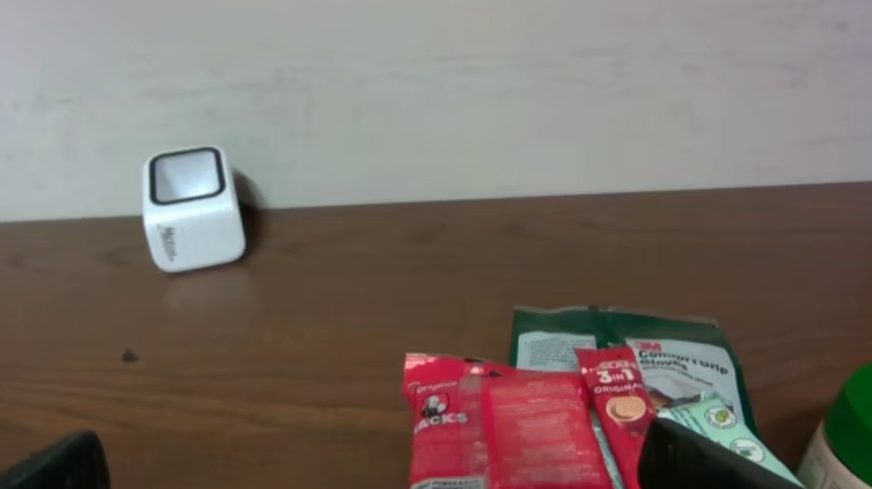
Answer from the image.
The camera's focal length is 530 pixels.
- Is it wrong to say that the white barcode scanner sits right of the red snack packet seen at (613, 374) from the camera's point of view?
= yes
- Ranked by vertical place in the image, with rank 1 nearest the top edge, which of the white barcode scanner or the red snack packet seen at (613, 374) has the higher-numbered rank?
= the red snack packet
- Is the white barcode scanner the wrong answer to 'which is more to the left in this image, the white barcode scanner or the dark green packet seen at (682, 346)?'
= no
- Would the red snack packet seen at (613, 374) be on the left or right hand side of a person looking over the camera's shoulder?
= right
- Suppose the dark green packet seen at (682, 346) gets nudged to the left in the picture; would it end up more centred?
= yes
- If this photo were converted to a disparity image with closer points shown lighter, which would be darker, the red snack packet seen at (613, 374) or the white barcode scanner?
= the white barcode scanner
